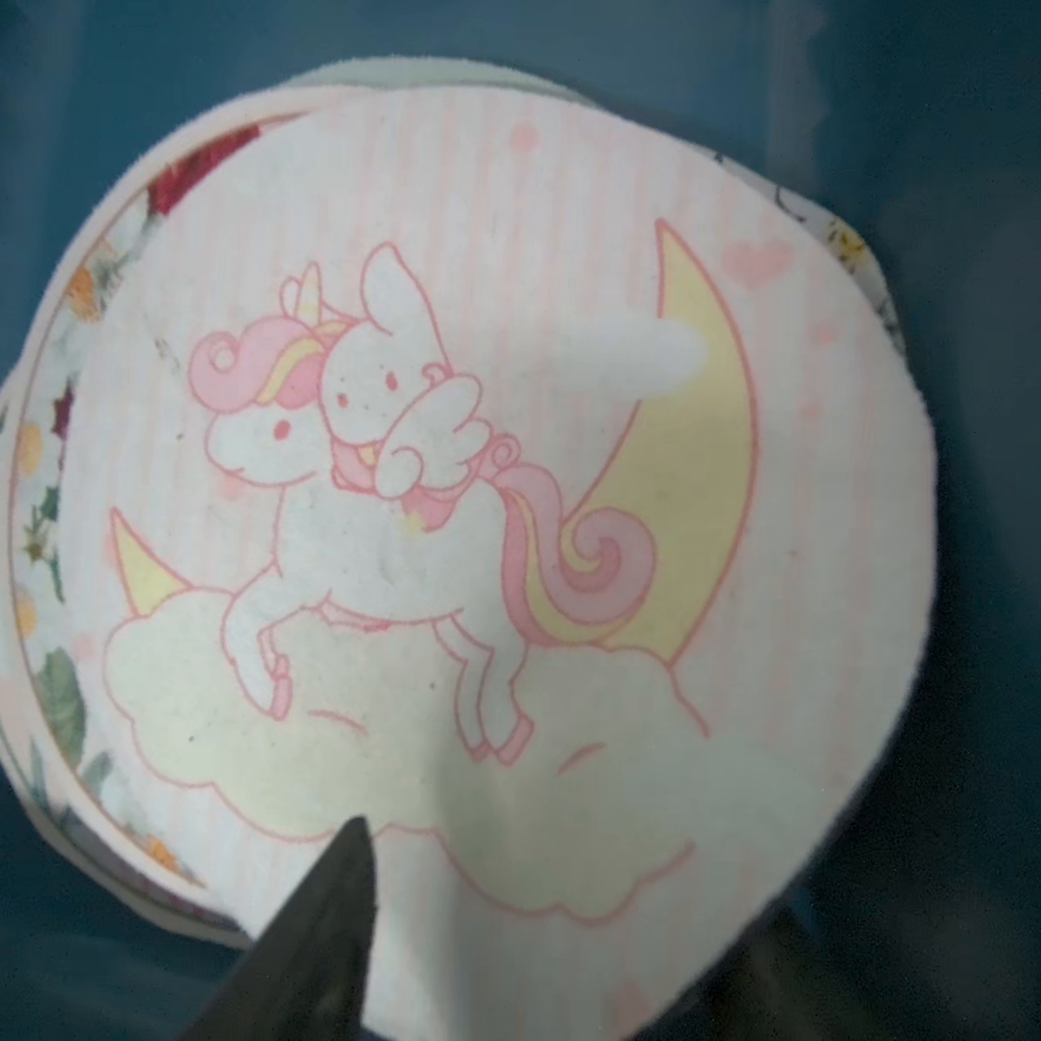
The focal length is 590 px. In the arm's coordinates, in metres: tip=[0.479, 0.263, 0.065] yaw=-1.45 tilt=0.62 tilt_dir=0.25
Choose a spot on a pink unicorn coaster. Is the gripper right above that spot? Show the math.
Pink unicorn coaster: pixel (475, 542)
Where the gripper would land: (537, 816)
Gap right in the picture ≈ -0.013 m
Gap up in the picture ≈ 0.048 m
Picture right, in the arm's axes = (cos(yaw), sin(yaw)) = (cos(-1.45), sin(-1.45)) = (0.121, -0.993)
Picture up, in the arm's axes = (-sin(yaw), cos(yaw)) = (0.993, 0.121)
Move = gap right · picture right + gap up · picture up = -0.013 · (0.121, -0.993) + 0.048 · (0.993, 0.121) = (0.046, 0.019) m
Goal = tip + move = (0.479, 0.263) + (0.046, 0.019) = (0.525, 0.282) m
Distance to move = √(0.046² + 0.019²) = 0.050 m
Lined up (within 0.02 m)? 0.050 ≥ 0.02, so no
